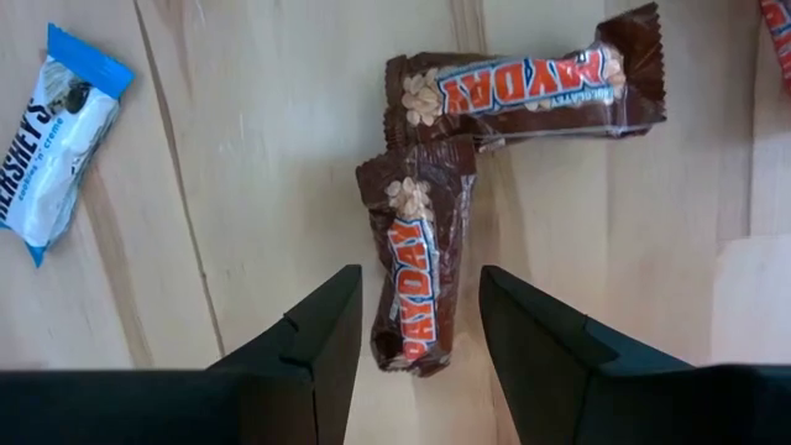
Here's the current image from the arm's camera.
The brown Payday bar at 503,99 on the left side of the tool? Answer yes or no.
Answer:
no
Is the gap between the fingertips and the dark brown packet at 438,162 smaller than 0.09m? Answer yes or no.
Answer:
yes
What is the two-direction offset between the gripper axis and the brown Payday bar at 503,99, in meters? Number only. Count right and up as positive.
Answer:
[0.025, 0.047]
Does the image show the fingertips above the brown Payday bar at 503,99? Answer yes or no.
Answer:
no
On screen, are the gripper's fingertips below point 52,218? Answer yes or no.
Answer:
yes
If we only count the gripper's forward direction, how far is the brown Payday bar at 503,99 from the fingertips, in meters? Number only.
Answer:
0.041
